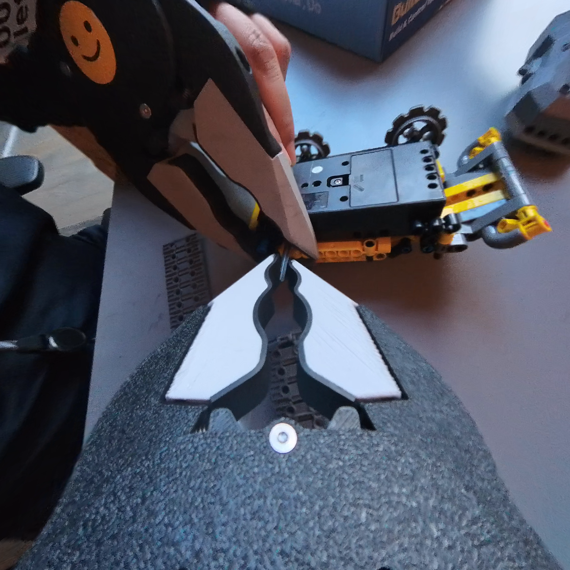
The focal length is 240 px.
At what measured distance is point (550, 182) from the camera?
7.00 inches

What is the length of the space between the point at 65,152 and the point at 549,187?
2271 millimetres

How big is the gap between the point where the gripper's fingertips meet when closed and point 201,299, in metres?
0.091

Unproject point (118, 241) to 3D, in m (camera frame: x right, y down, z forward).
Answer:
(-0.176, -0.046, 0.252)

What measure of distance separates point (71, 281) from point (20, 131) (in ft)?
8.385

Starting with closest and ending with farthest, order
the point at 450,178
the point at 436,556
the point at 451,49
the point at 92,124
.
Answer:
the point at 436,556, the point at 92,124, the point at 450,178, the point at 451,49

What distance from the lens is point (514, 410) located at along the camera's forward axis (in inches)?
5.59

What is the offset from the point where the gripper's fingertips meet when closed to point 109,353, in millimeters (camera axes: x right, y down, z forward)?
(-155, 75, 59)

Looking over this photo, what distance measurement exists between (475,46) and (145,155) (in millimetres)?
323

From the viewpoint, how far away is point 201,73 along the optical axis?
102 mm

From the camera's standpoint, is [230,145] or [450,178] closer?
[230,145]

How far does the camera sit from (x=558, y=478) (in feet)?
0.424

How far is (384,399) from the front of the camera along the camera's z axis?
0.064 m

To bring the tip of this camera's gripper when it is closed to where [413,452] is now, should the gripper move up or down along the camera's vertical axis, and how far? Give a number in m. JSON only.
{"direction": "down", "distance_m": 0.049}

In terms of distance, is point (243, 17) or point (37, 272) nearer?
point (243, 17)

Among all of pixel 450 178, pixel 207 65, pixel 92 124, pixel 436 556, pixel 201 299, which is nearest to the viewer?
pixel 436 556

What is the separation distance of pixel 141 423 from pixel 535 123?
0.275m

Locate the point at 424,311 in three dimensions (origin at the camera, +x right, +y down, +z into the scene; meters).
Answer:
(0.098, 0.019, 0.169)

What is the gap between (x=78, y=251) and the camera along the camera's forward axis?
292 millimetres

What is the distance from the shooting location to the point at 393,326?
0.171 m

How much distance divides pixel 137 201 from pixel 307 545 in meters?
0.312

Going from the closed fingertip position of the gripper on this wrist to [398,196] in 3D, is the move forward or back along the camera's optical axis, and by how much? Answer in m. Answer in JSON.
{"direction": "back", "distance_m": 0.022}

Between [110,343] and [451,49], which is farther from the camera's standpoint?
[451,49]

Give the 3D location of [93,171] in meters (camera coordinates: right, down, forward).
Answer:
(-1.138, -0.678, 1.424)

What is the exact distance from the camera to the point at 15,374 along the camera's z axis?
204 mm

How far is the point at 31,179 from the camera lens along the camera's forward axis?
1.242ft

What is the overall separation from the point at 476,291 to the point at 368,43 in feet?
0.870
